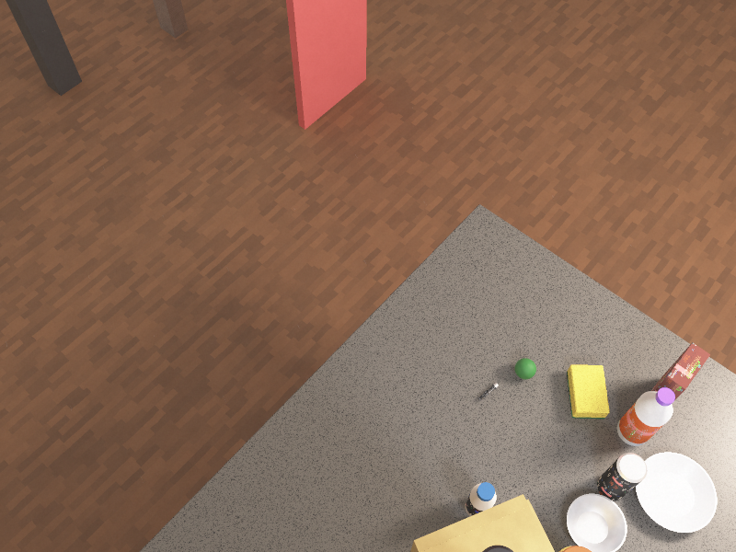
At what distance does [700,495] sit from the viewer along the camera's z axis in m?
1.394

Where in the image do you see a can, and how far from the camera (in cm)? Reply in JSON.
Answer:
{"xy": [622, 477], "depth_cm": 128.9}

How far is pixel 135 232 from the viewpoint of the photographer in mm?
2476

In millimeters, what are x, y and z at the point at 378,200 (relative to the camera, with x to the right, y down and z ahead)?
(36, -260, 2553)

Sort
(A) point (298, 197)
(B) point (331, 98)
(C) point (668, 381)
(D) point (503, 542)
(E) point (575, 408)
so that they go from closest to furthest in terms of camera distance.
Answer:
(D) point (503, 542), (C) point (668, 381), (E) point (575, 408), (A) point (298, 197), (B) point (331, 98)

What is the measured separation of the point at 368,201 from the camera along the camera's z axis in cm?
255.1

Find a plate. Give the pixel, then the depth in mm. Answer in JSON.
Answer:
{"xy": [677, 492], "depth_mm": 1402}

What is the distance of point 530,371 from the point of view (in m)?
1.488

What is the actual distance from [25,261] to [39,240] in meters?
0.086

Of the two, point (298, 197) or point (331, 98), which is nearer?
point (298, 197)

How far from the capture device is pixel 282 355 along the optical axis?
2.253 m

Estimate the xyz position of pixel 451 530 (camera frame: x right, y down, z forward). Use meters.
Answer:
(0.112, 0.343, 1.006)

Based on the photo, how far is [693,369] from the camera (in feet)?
4.433

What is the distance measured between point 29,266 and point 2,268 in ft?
0.286

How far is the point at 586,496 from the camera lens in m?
1.371

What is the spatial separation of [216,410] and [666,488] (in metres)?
1.255

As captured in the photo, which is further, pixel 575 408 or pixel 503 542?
pixel 575 408

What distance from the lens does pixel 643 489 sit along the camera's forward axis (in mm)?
1395

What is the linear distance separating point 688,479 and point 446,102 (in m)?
1.748
